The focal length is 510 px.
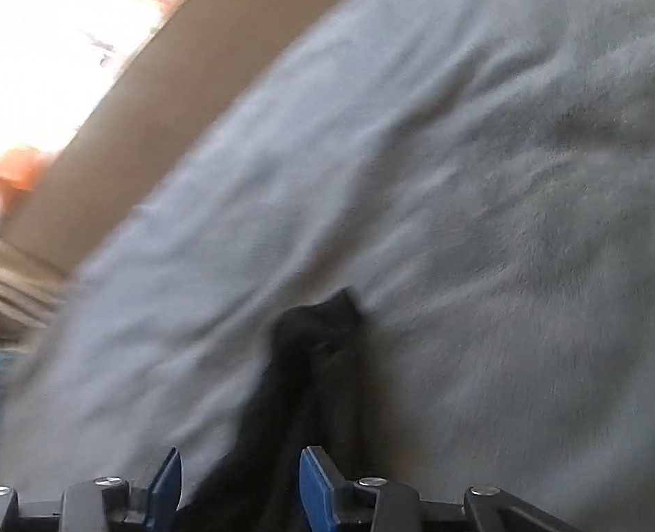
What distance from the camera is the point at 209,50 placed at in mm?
1285

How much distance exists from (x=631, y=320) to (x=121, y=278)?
2.166ft

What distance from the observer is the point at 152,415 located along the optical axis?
452 mm

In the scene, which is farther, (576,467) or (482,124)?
(482,124)

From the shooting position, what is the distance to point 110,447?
474 millimetres

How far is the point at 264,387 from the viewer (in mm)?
324

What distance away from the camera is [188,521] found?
305 mm

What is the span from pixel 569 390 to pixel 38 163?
5.557 feet

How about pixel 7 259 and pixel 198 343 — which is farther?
pixel 7 259

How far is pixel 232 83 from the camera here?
1347 millimetres

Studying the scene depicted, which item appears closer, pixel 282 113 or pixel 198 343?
pixel 198 343

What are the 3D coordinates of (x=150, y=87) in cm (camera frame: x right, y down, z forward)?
(-47.0, -50.9, 132.2)

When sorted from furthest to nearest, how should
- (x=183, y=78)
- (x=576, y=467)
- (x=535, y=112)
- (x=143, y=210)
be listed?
1. (x=183, y=78)
2. (x=143, y=210)
3. (x=535, y=112)
4. (x=576, y=467)

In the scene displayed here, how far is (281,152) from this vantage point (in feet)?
1.80

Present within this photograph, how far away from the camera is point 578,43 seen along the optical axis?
322 millimetres

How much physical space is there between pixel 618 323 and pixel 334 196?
0.854 ft

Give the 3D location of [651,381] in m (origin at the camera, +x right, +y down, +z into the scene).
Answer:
(0.146, 0.044, 0.193)

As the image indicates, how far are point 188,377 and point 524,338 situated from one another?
0.30 meters

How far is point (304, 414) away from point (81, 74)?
1.90 meters

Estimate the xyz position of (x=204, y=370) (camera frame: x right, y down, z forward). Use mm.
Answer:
(-106, 90, 432)

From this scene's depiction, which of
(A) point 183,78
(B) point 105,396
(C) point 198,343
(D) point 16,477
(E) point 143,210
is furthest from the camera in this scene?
(A) point 183,78

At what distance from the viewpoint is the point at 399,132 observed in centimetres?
40.9
